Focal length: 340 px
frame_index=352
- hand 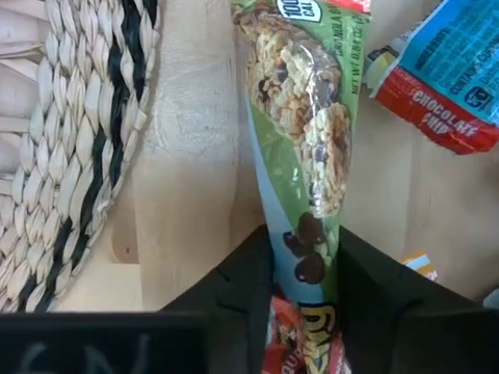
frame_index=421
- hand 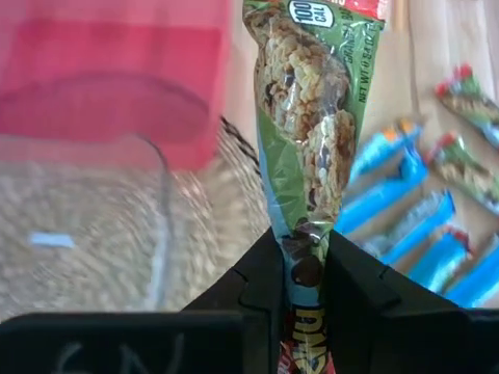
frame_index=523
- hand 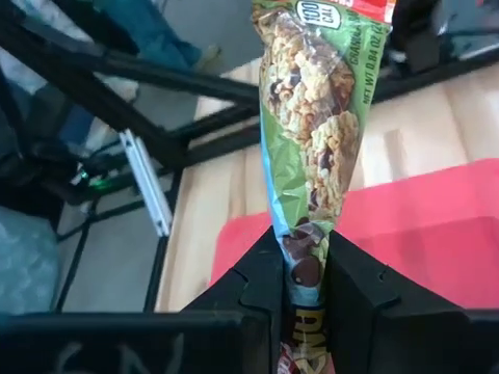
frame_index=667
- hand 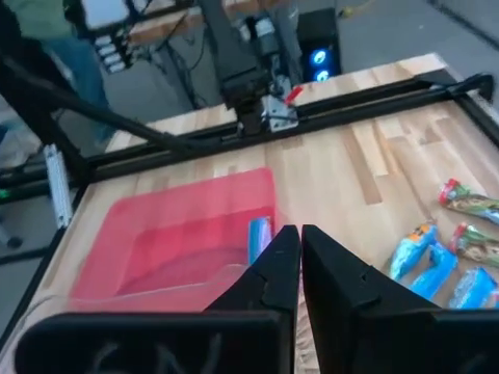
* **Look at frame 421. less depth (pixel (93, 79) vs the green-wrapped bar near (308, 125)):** green-wrapped bar near (308, 125)
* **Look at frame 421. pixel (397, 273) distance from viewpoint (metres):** 0.07
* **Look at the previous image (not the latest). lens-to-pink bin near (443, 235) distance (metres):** 0.28
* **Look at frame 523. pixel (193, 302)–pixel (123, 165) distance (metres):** 0.60
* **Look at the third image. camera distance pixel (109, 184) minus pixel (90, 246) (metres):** -1.50
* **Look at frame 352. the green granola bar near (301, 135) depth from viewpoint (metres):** 0.08
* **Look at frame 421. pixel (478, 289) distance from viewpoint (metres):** 0.27
